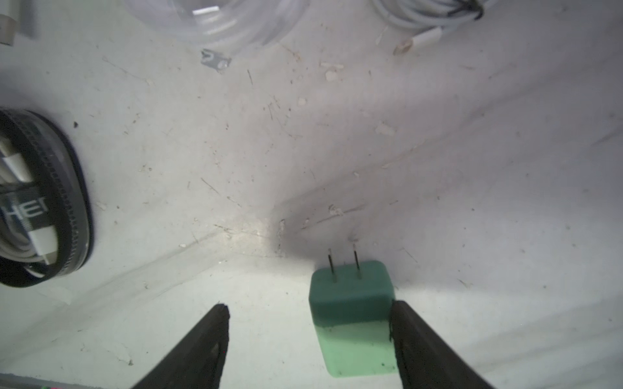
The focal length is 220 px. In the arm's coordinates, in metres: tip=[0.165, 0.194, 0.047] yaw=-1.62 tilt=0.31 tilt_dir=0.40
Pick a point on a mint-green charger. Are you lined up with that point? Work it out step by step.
Mint-green charger: at (354, 313)
Going straight down, the gripper lands at: (311, 297)
Error right in the image: about 0.020 m
Error up in the image: about -0.004 m
Image right, in the arm's axes = (cos(yaw), sin(yaw)) = (cos(-1.62), sin(-1.62)) = (-0.049, -0.999)
Image up, in the arm's axes = (-sin(yaw), cos(yaw)) = (0.999, -0.049)
Move = error right * image right + error up * image up = 0.020 * (-0.049, -0.999) + (-0.004) * (0.999, -0.049) = (-0.005, -0.020) m
Target = tip + move = (0.165, 0.194) + (-0.005, -0.020) = (0.160, 0.174) m
Distance to move = sqrt((-0.005)^2 + (-0.020)^2) = 0.021 m
Lined up (within 0.02 m)? 0.021 >= 0.02, so no
